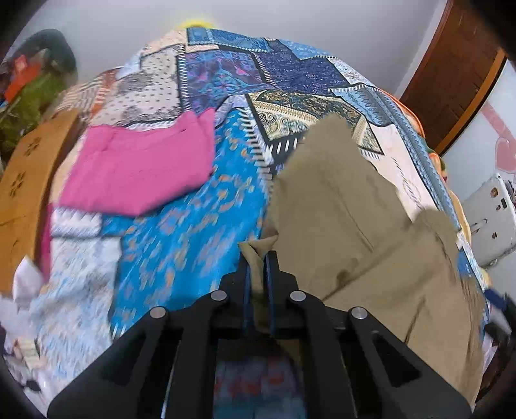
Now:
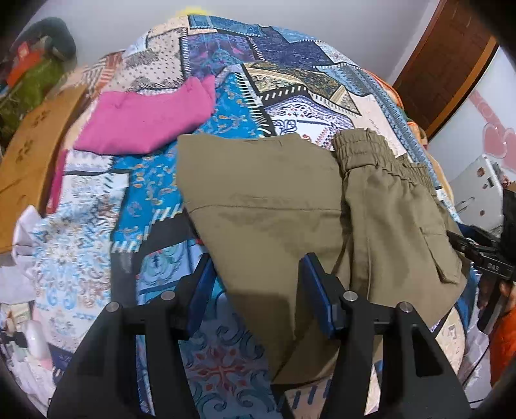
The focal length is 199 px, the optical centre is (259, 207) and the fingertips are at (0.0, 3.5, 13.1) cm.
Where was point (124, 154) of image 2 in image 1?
[114, 214]
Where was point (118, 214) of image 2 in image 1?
[113, 292]
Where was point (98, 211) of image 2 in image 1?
[91, 289]
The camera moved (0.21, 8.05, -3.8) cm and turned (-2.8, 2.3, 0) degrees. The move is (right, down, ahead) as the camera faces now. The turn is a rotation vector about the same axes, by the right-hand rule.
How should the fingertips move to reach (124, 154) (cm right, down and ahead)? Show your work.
In image 1: (114, 214)
Lens distortion: too large to triangulate
Depth by eye ≈ 24.4 cm
Right of the camera ≈ -20.6 cm
Down from the camera ≈ -8.1 cm
Offset = (right, down, depth) − fingertips = (-20.6, -8.1, 24.4) − (0.0, 3.5, 13.1) = (-20.6, -11.6, 11.3) cm
Between the fingers? no
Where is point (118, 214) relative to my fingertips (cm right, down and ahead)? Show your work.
In image 1: (113, 292)
Lens distortion: too large to triangulate
Depth by eye ≈ 20.0 cm
Right of the camera ≈ -17.3 cm
Down from the camera ≈ 0.9 cm
Offset = (right, down, depth) − fingertips = (-17.3, 0.9, 20.0) − (0.0, 3.5, 13.1) = (-17.3, -2.6, 6.9) cm
Between the fingers? no
